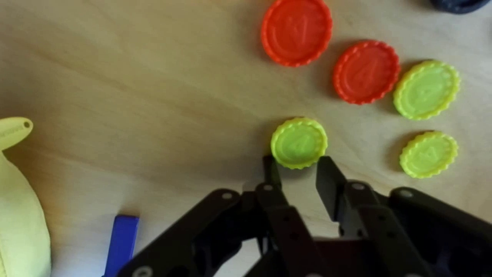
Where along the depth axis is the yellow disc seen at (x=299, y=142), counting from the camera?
0.159 meters, roughly.
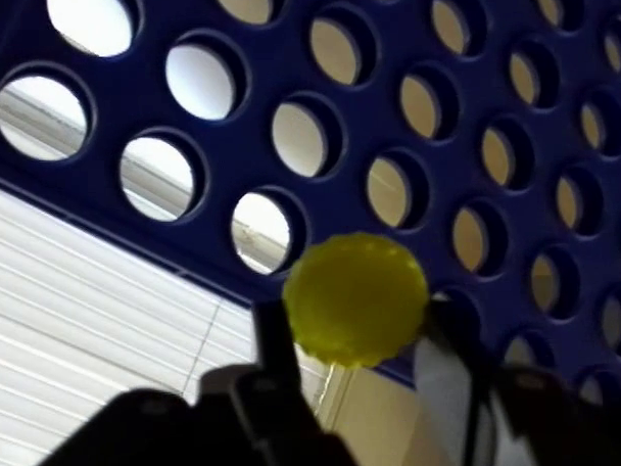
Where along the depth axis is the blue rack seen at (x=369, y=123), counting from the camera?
0.237 meters, roughly.
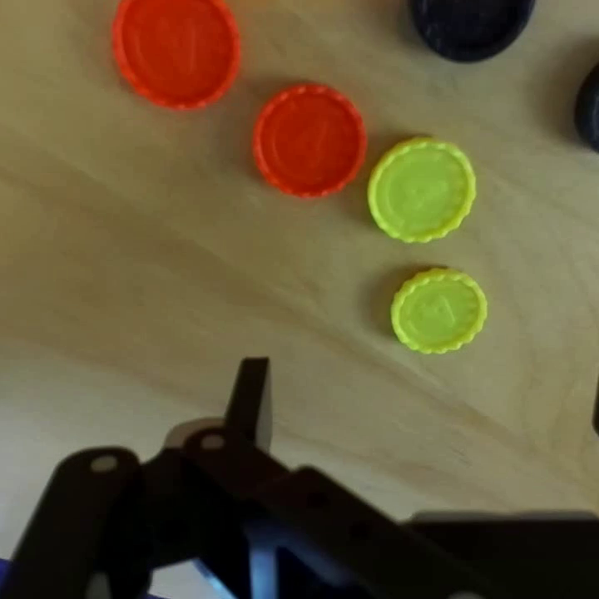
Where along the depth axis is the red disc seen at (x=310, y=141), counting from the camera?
0.172 meters, roughly.
